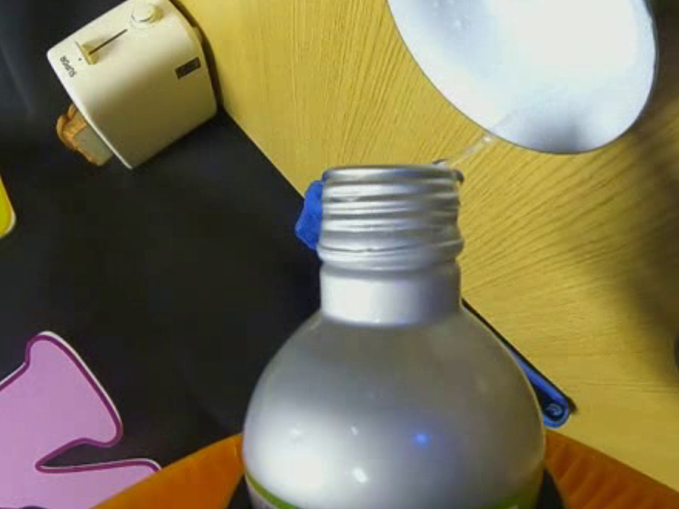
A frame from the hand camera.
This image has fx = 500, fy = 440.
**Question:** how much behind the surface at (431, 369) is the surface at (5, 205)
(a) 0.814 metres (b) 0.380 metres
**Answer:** b

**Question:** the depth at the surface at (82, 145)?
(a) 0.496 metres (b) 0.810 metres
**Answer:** a

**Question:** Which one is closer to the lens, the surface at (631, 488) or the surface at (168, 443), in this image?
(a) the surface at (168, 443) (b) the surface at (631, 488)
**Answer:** b

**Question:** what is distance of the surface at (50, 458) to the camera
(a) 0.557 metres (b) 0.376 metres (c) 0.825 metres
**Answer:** b

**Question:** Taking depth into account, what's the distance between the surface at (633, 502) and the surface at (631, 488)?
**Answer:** 0.006 metres

